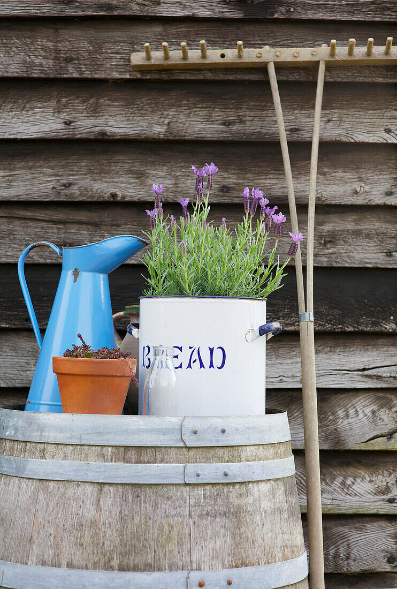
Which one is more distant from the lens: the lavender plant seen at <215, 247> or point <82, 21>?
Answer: It's point <82, 21>.
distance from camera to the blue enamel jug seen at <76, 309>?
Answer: About 1.52 m from the camera.
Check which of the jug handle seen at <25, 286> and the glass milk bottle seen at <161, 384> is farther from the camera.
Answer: I'd go with the jug handle.
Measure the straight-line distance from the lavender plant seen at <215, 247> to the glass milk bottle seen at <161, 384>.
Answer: Somewhere around 0.30 m.
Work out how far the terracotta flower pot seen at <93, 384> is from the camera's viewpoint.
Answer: Approximately 1.35 m.
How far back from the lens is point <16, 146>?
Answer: I'd estimate 1.89 m.
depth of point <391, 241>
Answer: The depth is 1.91 m.
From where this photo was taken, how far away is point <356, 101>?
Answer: Roughly 1.92 m.
